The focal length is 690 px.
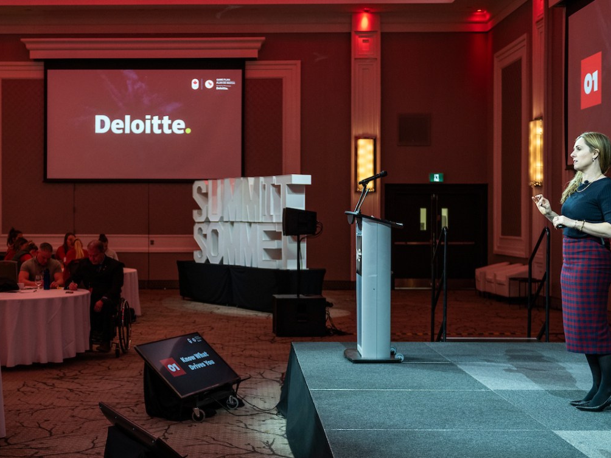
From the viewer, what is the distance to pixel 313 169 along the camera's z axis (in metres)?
13.4

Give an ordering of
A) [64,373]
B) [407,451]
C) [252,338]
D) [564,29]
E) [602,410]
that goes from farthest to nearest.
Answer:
1. [564,29]
2. [252,338]
3. [64,373]
4. [602,410]
5. [407,451]

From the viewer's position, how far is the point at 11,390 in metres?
5.44

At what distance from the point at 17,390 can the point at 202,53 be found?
905cm

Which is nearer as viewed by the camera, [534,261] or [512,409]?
[512,409]

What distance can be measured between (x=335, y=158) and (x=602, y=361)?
33.2ft

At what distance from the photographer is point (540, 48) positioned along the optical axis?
10893 mm

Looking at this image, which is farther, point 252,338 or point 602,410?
point 252,338

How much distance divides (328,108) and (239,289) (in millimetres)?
4600

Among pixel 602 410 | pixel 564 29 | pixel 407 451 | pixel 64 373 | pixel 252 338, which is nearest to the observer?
pixel 407 451

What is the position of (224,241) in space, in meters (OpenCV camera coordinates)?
(-1.31, 0.20, 11.21)

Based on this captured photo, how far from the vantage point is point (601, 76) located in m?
8.33

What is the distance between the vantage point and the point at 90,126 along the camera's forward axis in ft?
43.6

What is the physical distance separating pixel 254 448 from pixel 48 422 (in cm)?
150

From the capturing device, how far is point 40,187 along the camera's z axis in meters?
13.3

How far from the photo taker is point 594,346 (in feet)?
11.4

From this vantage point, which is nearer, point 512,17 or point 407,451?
point 407,451

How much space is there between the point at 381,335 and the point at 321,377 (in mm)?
635

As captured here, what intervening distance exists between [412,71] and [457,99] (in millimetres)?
1023

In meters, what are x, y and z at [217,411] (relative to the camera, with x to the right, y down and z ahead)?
(-0.62, 1.29, 4.87)

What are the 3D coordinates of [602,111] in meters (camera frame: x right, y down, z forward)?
(3.56, -1.41, 8.30)

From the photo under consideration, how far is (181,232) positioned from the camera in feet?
44.1

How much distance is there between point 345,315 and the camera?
9.94 meters
